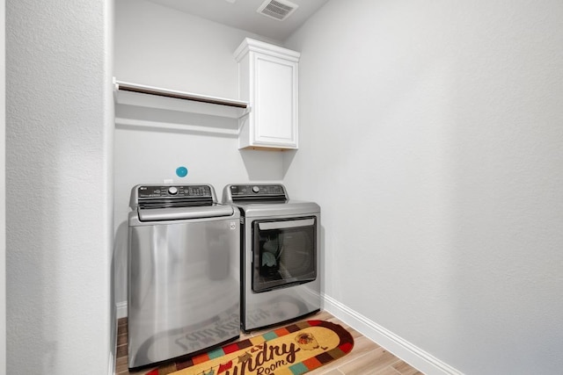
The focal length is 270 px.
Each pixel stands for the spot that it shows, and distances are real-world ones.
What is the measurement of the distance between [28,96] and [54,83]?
97 millimetres

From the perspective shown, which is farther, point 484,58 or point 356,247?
point 356,247

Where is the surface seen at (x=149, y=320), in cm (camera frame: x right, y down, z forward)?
(-77, 78, 156)

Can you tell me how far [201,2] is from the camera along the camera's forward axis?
2.21m

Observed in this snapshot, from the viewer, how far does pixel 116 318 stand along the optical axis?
6.75 feet

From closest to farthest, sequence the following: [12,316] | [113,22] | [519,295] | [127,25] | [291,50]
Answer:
[12,316] → [519,295] → [113,22] → [127,25] → [291,50]

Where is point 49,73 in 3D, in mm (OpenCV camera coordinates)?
(-886, -437, 1021)

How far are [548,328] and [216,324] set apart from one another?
168 cm

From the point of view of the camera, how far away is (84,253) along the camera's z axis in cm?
109

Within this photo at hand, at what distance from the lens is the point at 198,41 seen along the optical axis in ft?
7.90

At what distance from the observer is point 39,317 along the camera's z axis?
102 cm

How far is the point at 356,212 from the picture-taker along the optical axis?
1965 mm

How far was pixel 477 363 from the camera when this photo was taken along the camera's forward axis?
1.29 metres

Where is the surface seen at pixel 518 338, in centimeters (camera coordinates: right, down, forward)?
(102, 65, 115)

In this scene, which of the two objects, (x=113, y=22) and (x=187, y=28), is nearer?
(x=113, y=22)

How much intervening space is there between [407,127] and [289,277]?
1.34m

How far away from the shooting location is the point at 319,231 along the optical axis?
2.19m

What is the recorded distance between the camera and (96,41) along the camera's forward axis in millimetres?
1088

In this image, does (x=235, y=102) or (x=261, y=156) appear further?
(x=261, y=156)

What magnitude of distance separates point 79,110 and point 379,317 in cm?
202

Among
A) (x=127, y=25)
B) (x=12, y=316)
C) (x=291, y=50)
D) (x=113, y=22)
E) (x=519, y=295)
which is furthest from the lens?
(x=291, y=50)

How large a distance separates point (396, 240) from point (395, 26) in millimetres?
1329

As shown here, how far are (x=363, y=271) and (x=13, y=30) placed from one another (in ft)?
7.11
